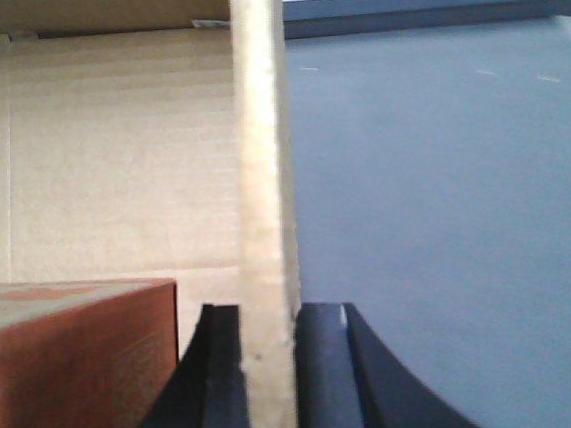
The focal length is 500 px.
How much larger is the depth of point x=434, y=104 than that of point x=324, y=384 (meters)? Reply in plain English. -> By about 0.682 m.
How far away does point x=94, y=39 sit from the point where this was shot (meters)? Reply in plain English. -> It's about 0.280 m away.
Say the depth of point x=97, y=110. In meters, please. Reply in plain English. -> I'd estimate 0.276 m.
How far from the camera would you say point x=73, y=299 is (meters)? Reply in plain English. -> 0.173 m from the camera.
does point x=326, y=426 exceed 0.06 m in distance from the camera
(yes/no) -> Yes.
